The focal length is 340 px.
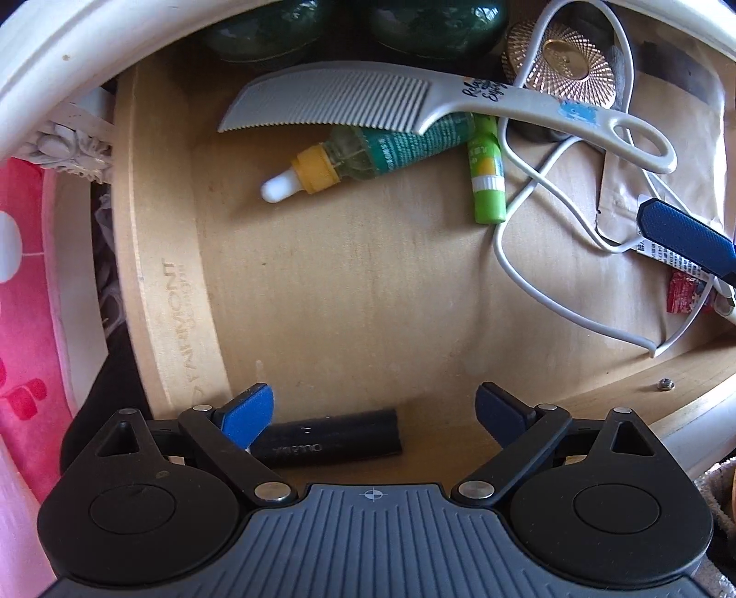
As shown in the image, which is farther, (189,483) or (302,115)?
(302,115)

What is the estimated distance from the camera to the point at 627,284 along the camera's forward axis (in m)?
0.17

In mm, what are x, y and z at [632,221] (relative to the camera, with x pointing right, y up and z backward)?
(156, 54, -160)

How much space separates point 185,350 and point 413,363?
113 mm

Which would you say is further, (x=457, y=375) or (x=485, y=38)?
(x=457, y=375)

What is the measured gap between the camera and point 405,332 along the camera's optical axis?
174mm

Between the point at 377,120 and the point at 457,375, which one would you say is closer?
the point at 377,120

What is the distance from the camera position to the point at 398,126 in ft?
0.41

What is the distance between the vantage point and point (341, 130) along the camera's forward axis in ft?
0.44

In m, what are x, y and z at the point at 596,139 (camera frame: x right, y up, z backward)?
(0.091, 0.071, -0.106)

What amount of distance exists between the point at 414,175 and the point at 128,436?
0.16 m

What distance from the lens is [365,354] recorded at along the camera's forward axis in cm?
17.6

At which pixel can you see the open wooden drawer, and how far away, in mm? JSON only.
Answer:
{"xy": [175, 285], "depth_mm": 137}

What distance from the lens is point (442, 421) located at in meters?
0.18

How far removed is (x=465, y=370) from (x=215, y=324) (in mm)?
136

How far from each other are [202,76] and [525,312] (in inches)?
9.04

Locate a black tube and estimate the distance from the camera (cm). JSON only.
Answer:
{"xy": [331, 437], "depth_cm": 15.6}

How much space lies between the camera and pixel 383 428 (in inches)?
6.15

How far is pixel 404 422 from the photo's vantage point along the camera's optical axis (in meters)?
0.18

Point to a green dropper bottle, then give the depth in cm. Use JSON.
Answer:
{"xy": [368, 157], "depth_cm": 13.8}
